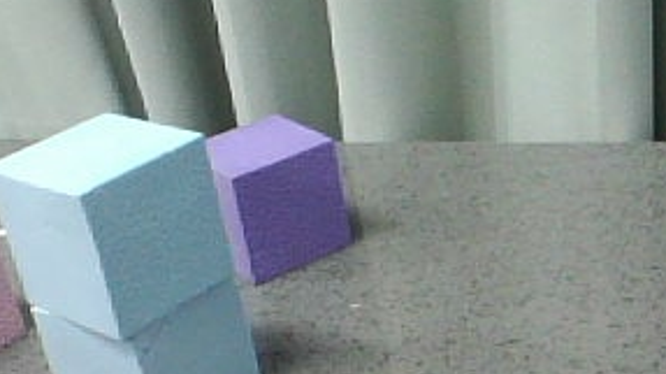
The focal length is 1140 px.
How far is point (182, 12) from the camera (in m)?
0.76
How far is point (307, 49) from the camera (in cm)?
75.3
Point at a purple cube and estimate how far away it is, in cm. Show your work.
Pixel: (279, 182)
Opposite edges: (265, 120), (298, 265)
Size in pixels = √((298 - 265)² + (265 - 120)²) = 149 px
Actual size ≈ 7.9 cm
Depth = focal length · actual size / size in pixels = 1140 · 7.9 / 149 = 60.4 cm
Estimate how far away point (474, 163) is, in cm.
66.5
